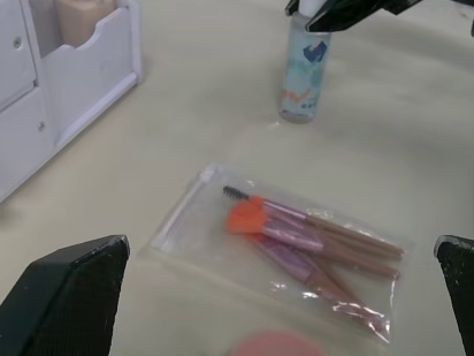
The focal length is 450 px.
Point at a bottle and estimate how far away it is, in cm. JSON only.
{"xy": [306, 46], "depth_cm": 34.7}
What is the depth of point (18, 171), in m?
0.272
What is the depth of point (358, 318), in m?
0.265
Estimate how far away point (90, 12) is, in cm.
31.9
